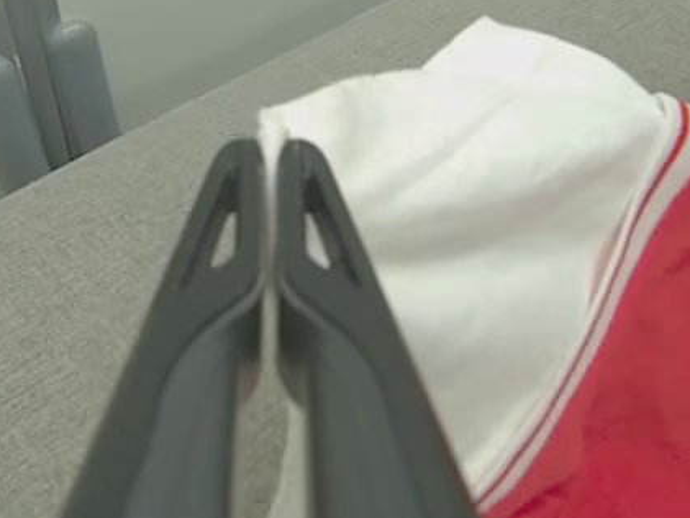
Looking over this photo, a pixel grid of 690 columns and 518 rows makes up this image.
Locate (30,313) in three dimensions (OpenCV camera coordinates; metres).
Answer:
(-0.114, 0.021, 0.286)

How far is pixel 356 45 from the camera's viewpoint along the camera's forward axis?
41.8cm

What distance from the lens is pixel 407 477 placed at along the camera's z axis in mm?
69

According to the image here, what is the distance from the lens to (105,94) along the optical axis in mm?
650

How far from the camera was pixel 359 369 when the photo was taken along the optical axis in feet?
0.251

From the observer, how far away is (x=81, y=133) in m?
0.657

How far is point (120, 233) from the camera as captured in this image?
0.314 meters

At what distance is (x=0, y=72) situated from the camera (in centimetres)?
56.9

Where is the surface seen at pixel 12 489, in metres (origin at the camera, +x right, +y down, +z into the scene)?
(-0.101, 0.070, 0.246)

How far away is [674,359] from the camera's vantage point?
0.926 ft

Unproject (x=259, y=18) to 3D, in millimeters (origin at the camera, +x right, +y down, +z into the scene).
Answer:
(-80, -230, 741)

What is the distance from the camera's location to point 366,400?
7.4cm
